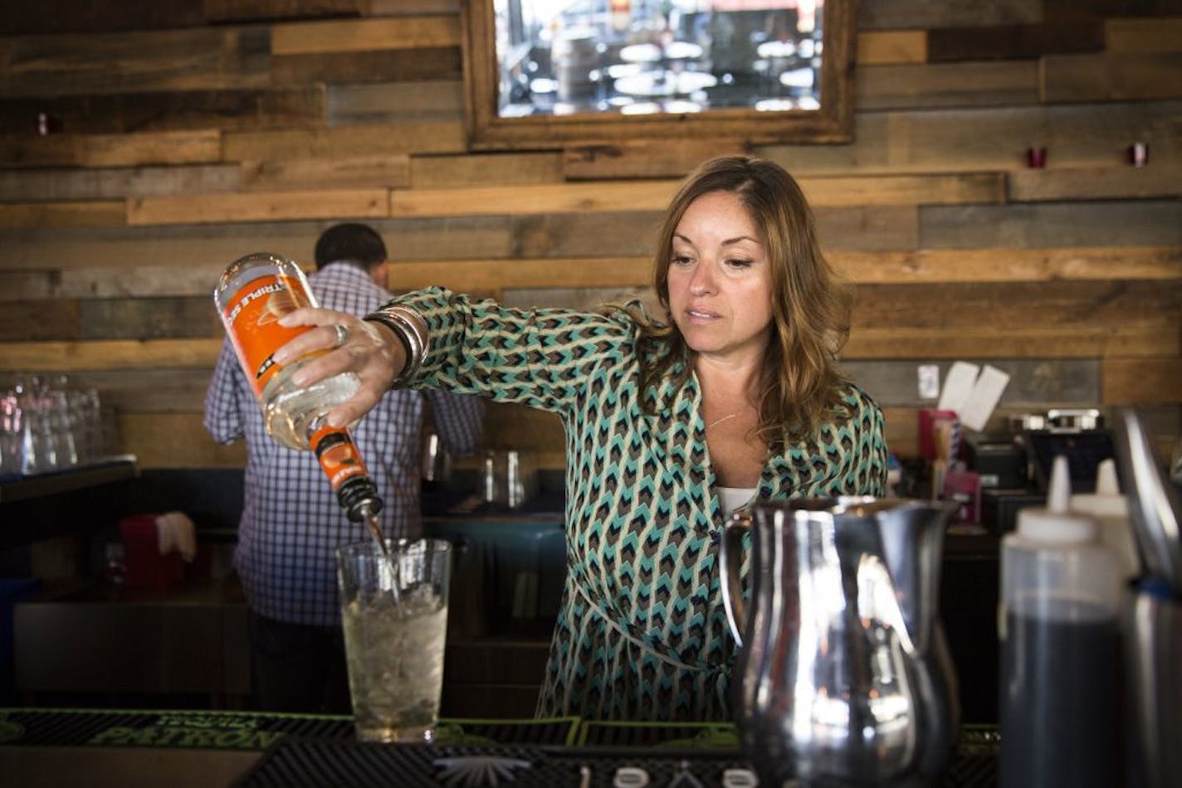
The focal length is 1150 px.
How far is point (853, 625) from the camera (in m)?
0.788
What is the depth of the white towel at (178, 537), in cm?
327.7
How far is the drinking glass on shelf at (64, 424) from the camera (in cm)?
328.5
